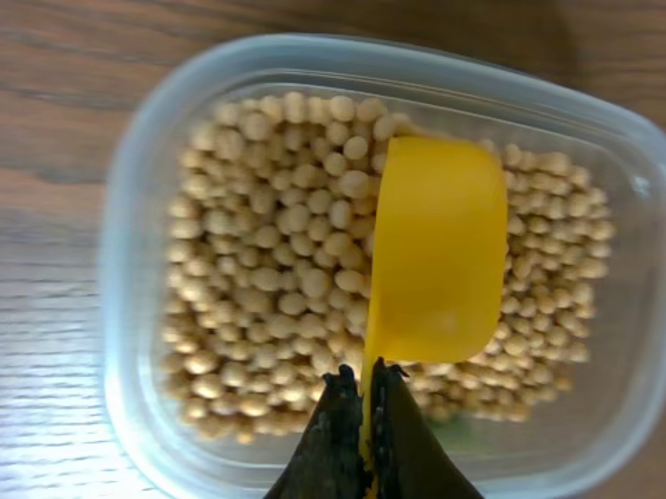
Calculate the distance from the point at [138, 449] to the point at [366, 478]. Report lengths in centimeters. 13.8 cm
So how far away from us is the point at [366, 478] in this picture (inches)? 2.4 in
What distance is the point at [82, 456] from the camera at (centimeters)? 17.2 cm
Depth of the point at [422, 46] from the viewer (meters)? 0.176 m
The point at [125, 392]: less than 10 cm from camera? no
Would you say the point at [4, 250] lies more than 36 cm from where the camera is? no
